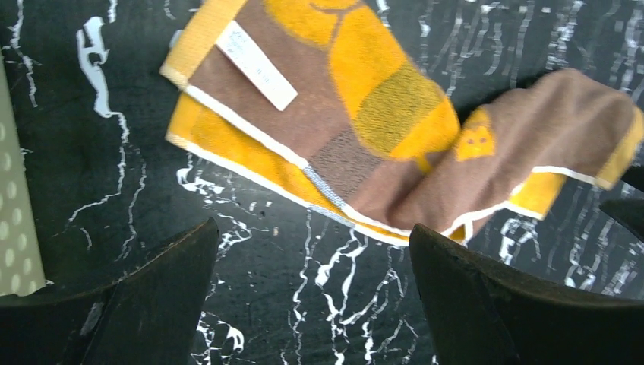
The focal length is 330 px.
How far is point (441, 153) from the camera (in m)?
0.256
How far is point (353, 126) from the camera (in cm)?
23.4
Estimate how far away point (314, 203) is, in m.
0.252
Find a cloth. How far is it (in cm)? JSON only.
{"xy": [367, 152], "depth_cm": 24.9}
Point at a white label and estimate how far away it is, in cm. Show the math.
Position in the image: (240, 49)
Edges: (223, 30), (291, 101)
Span in the image = sqrt((291 - 223)^2 + (101 - 30)^2) = 98 px
Actual span: about 5.4 cm
Distance = focal length * actual span / span in the image = 330 * 5.4 / 98 = 18.2 cm
